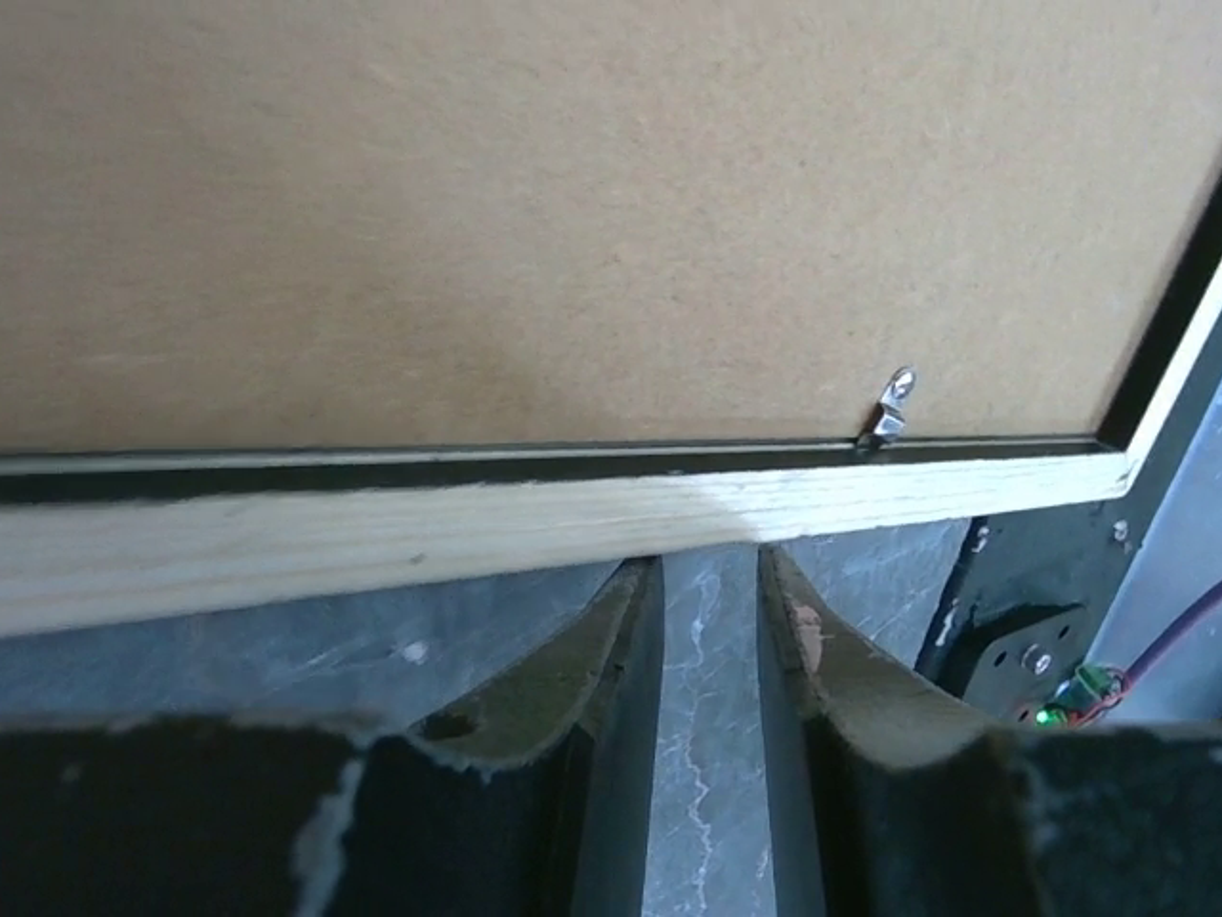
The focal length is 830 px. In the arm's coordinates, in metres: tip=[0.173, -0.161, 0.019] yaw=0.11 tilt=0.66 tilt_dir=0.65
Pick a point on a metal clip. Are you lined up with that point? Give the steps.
Metal clip: pixel (886, 421)
Where the gripper would land if it went straight down: (706, 564)
Offset right in the picture ≈ 0.052 m
Offset up in the picture ≈ 0.009 m
Picture right, in the arm's axes = (cos(yaw), sin(yaw)) = (cos(0.11), sin(0.11)) = (0.994, 0.110)
Picture up, in the arm's axes = (-sin(yaw), cos(yaw)) = (-0.110, 0.994)
Move = offset right · picture right + offset up · picture up = 0.052 · (0.994, 0.110) + 0.009 · (-0.110, 0.994) = (0.051, 0.015) m
New position = tip + move = (0.173, -0.161) + (0.051, 0.015) = (0.224, -0.146) m
Distance to move = √(0.051² + 0.015²) = 0.053 m
Lined up (within 0.02 m)? 0.053 ≥ 0.02, so no
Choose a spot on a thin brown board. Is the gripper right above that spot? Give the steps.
Thin brown board: pixel (380, 220)
Where the gripper would land if it went straight down: (706, 564)
Offset right in the picture ≈ -0.041 m
Offset up in the picture ≈ 0.068 m
Picture right, in the arm's axes = (cos(yaw), sin(yaw)) = (cos(0.11), sin(0.11)) = (0.994, 0.110)
Picture up, in the arm's axes = (-sin(yaw), cos(yaw)) = (-0.110, 0.994)
Move = offset right · picture right + offset up · picture up = -0.041 · (0.994, 0.110) + 0.068 · (-0.110, 0.994) = (-0.048, 0.063) m
New position = tip + move = (0.173, -0.161) + (-0.048, 0.063) = (0.125, -0.098) m
Distance to move = √((-0.048)² + 0.063²) = 0.079 m
Lined up (within 0.02 m)? 0.079 ≥ 0.02, so no
